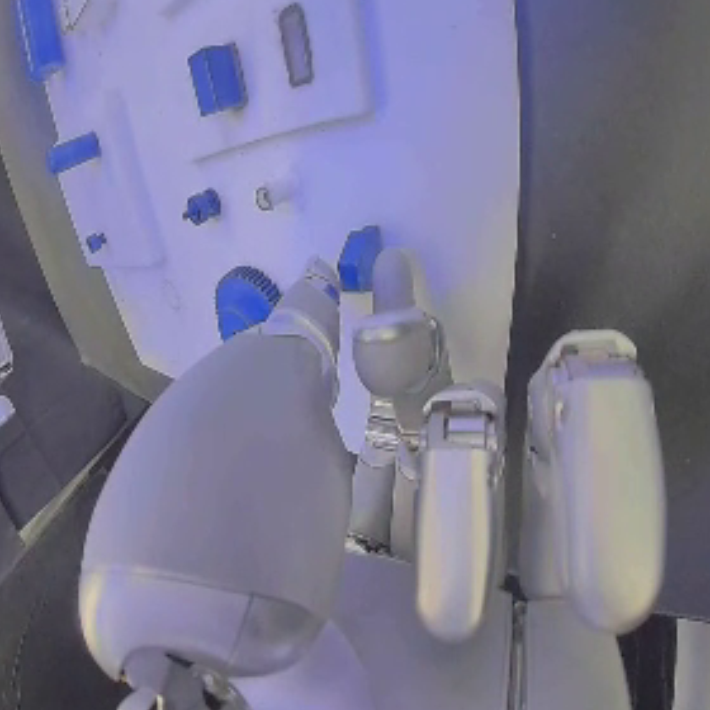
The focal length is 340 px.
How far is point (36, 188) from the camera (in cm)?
38.1
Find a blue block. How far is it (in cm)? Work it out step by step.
Location: (216, 72)
Opposite edges: (210, 46), (225, 110)
Span in the image = sqrt((225 - 210)^2 + (110 - 46)^2) = 66 px
Real span ≈ 2.3 cm
Distance from the camera = focal length * real span / span in the image = 340 * 2.3 / 66 = 11.8 cm
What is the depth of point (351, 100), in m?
0.11
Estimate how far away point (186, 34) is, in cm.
13.6
